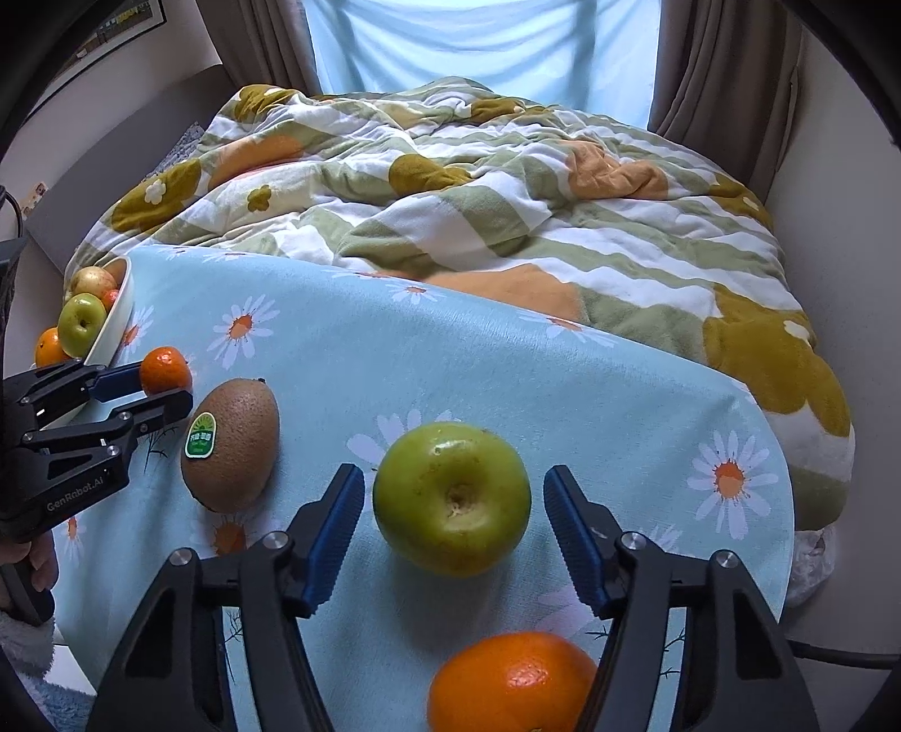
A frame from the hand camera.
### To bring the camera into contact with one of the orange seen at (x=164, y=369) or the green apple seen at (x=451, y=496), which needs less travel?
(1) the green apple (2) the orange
(1)

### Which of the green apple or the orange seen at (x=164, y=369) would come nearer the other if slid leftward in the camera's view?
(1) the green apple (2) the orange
(1)

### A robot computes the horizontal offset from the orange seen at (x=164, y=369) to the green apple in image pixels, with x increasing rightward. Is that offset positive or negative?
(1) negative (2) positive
(2)

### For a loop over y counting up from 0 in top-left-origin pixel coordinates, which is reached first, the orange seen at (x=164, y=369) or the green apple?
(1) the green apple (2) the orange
(2)

